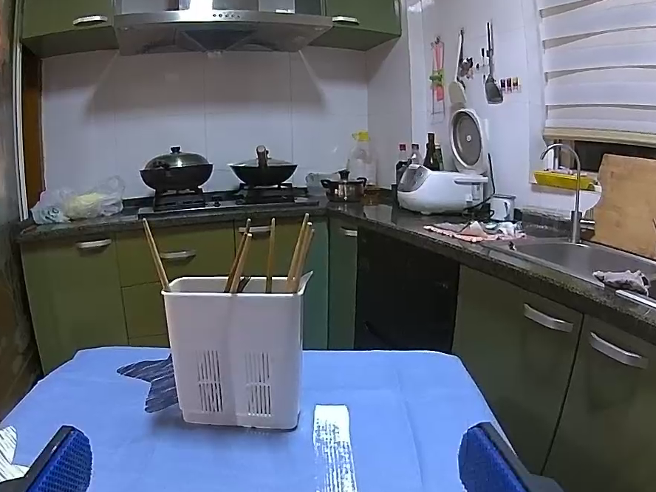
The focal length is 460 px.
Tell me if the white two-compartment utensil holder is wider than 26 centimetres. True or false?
False
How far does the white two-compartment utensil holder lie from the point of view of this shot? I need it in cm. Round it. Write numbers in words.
Forty-seven centimetres
